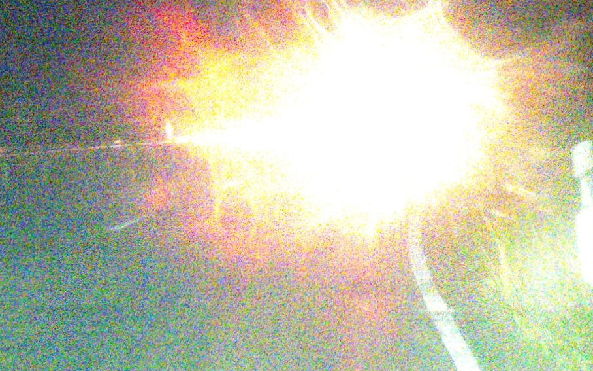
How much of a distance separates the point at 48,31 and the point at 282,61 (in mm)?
29725

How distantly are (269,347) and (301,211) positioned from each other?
690 inches

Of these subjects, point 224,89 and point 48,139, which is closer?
point 224,89

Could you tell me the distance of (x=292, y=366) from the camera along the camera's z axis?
13.1 metres

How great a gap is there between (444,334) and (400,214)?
16.7 metres

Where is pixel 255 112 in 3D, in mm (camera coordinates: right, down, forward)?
(-584, -1014, 31334)

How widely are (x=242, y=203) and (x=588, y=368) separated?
20.1m

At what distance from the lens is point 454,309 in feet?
53.8

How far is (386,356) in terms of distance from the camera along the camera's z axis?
43.4 feet

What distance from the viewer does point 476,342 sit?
47.3 feet

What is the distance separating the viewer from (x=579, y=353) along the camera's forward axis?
1210 cm

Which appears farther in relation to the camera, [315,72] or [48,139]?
[48,139]

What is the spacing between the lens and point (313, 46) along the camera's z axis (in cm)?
3122

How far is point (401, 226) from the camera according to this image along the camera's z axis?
102ft

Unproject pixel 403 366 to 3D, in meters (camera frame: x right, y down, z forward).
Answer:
(0.63, 1.05, 13.20)

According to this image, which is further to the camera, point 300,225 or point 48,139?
point 48,139

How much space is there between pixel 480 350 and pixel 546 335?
0.92 meters

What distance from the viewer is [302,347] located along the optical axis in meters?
14.0

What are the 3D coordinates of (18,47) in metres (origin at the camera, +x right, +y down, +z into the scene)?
(-7.47, -3.67, 59.94)

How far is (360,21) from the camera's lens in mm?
31244

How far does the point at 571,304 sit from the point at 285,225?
56.5 feet
